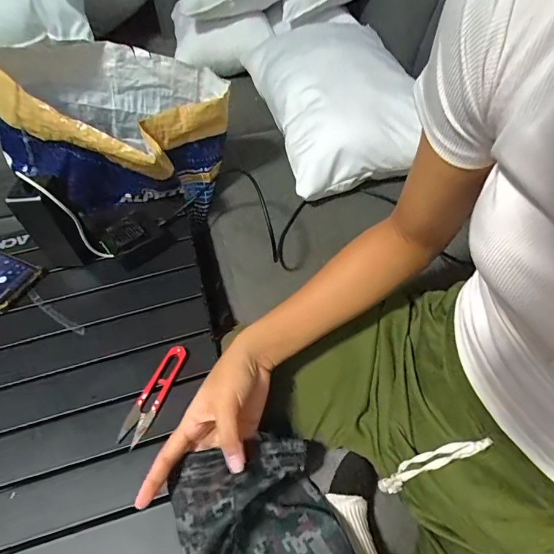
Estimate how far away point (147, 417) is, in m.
0.448
